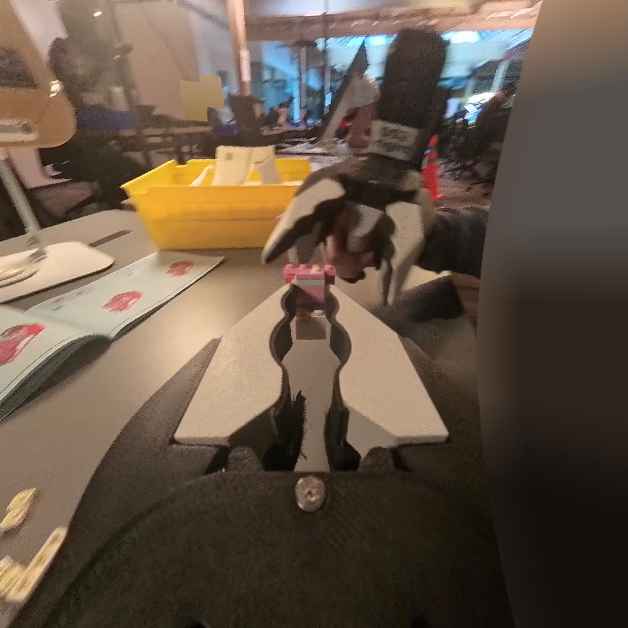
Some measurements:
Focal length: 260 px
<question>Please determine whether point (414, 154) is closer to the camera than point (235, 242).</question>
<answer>Yep</answer>
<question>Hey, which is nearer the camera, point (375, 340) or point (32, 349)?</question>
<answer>Point (375, 340)</answer>
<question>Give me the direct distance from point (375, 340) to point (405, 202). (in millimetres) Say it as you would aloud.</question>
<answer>One hundred fifty-nine millimetres</answer>
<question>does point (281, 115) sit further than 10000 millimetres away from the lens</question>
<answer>Nope</answer>
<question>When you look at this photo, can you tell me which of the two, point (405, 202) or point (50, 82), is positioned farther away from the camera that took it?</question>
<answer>Point (50, 82)</answer>
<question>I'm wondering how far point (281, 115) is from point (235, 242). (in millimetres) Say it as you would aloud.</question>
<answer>Five thousand five hundred sixty-two millimetres</answer>
